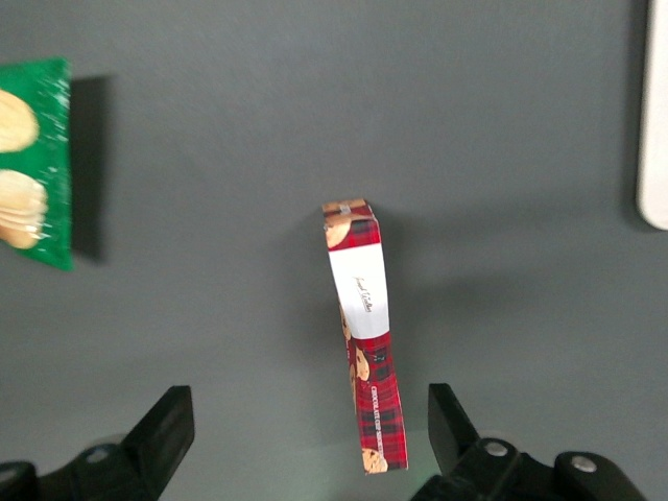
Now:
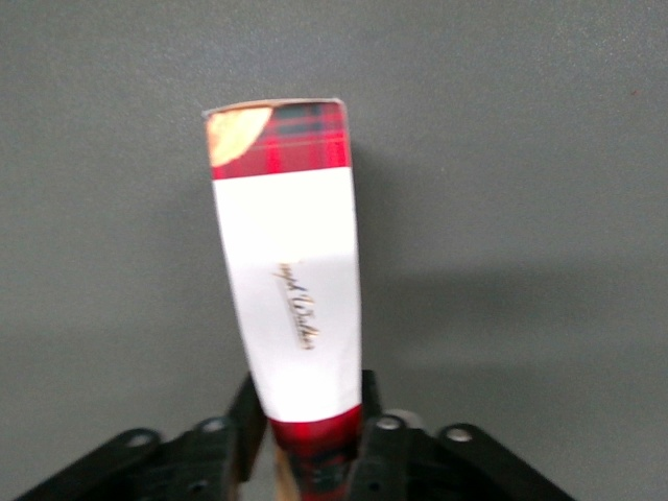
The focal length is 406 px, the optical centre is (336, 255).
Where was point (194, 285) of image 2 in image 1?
[298, 281]
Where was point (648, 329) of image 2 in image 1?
[524, 285]
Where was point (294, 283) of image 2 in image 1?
[362, 287]
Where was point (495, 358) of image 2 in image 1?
[449, 305]
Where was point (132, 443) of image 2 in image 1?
on the gripper
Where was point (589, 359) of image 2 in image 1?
[496, 302]
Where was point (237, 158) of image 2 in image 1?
[338, 244]
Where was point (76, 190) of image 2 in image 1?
[237, 239]
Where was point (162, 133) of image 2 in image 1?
[279, 210]
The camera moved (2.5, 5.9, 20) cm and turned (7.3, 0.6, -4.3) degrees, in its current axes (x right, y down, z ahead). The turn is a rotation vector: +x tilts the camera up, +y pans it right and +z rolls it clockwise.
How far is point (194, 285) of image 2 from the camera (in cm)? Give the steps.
In image 1: (298, 281)
Lens distortion: small
Without the rotation = (298, 281) rotated by (-7.3, -0.6, 4.3) degrees = (289, 331)
Shift in x = 289 - 194 = 95 px
Pixels from centre = 289 - 336 = -47 px
Depth = (focal length * move right - pixels from centre * move ahead) / shift = (406 * 2.5 - (-47) * 20) / 95 = (1015 - (-940)) / 95 = 1955 / 95 = 20.6 cm
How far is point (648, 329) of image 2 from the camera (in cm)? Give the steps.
In image 1: (524, 285)
Lens distortion: small
Without the rotation = (524, 285) rotated by (-7.3, -0.6, 4.3) degrees = (518, 352)
Shift in x = 518 - 648 = -130 px
Pixels from centre = 518 - 336 = 182 px
Depth = (focal length * move right - pixels from centre * move ahead) / shift = (406 * 2.5 - 182 * 20) / (-130) = (1015 - 3640) / (-130) = -2625 / (-130) = 20.2 cm
